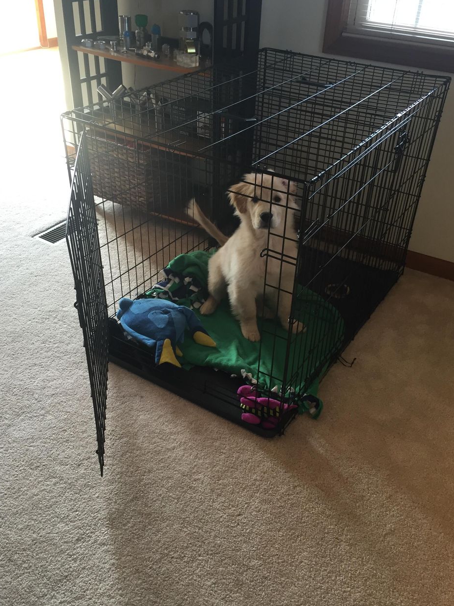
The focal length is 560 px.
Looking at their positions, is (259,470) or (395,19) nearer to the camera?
(259,470)

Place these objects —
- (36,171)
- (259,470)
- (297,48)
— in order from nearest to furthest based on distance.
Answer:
(259,470), (297,48), (36,171)

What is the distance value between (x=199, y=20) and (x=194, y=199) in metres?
1.11

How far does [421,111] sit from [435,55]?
225mm

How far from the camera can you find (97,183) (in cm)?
296

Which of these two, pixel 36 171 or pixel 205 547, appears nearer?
pixel 205 547

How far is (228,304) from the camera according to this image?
2426mm

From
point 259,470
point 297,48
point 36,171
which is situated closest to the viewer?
point 259,470

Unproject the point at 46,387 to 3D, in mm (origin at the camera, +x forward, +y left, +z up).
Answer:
(2015, 653, -305)

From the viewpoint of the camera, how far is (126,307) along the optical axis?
221 centimetres

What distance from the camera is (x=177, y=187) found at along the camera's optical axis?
307cm

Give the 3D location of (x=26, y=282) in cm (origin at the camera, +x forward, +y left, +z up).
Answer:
(258, 92, 9)

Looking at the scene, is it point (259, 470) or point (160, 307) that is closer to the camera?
point (259, 470)

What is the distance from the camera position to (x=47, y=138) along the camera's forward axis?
13.5 ft

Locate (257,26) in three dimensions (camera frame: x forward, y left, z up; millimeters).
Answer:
(2656, -146, 1305)

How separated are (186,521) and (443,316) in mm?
1533

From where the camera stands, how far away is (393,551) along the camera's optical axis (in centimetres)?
152

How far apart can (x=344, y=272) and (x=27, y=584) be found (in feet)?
6.08

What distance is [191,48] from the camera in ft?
8.86

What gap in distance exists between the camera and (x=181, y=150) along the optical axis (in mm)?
1767

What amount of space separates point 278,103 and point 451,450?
1.77 metres

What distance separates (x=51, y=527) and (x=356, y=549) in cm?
85

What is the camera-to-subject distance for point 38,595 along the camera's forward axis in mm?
1383
